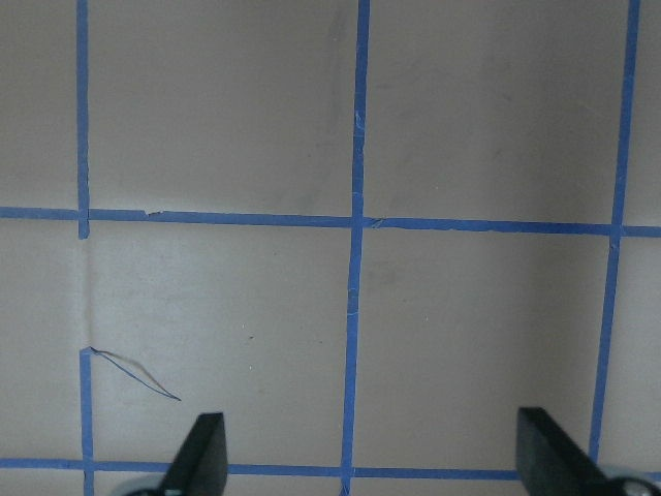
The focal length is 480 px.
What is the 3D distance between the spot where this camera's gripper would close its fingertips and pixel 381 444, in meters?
0.330

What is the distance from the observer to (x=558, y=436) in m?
0.124

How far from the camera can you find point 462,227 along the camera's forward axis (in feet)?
1.439

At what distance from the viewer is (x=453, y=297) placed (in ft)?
1.463

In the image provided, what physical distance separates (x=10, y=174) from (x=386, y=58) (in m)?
0.349

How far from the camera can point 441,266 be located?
0.442 m

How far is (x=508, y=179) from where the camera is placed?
43.4 cm

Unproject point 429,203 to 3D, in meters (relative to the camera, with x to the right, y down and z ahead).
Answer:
(0.087, -0.041, 0.436)

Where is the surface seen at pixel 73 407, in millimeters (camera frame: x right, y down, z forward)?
(-245, 151, 453)

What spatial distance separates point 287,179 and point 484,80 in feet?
0.640

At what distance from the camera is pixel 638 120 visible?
0.430 metres

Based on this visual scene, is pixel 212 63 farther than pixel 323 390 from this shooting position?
No

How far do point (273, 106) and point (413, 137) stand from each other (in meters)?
0.127

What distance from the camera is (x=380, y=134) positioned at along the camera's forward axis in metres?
0.428

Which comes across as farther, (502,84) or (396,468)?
(396,468)

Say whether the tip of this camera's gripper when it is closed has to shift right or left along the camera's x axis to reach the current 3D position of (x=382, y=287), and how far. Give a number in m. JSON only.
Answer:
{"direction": "right", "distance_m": 0.034}

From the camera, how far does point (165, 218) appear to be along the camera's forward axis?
0.433 m

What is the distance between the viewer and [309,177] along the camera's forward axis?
0.431 meters

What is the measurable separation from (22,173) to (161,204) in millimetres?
127

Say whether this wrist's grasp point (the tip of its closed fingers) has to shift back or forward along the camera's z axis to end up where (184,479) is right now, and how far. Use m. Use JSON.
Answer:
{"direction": "back", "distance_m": 0.050}

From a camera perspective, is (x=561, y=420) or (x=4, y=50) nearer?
(x=4, y=50)

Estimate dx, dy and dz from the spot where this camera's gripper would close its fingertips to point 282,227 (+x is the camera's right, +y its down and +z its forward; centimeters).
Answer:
(-5.7, -7.6, 27.6)

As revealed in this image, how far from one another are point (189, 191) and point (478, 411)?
1.114 feet

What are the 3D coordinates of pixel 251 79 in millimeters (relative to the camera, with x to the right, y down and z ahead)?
(-71, -148, 420)

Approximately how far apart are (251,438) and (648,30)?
518 millimetres
